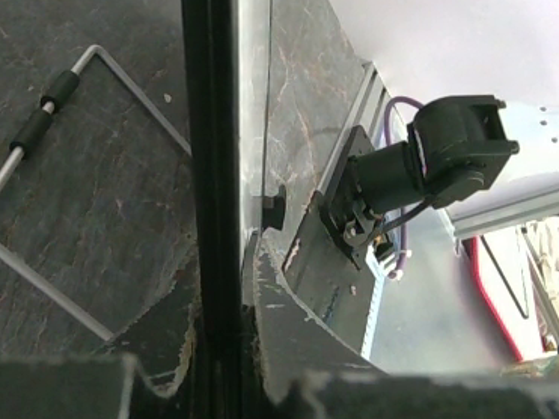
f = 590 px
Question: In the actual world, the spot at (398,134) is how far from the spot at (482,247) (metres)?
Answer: It comes to 0.271 metres.

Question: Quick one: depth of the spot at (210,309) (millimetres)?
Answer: Maybe 90 millimetres.

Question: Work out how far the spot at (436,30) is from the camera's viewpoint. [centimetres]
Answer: 79.3 centimetres, roughly.

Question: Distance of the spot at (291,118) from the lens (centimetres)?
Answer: 54.4 centimetres.

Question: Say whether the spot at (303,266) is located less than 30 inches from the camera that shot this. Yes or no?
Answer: yes

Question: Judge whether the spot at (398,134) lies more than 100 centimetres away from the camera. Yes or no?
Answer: no

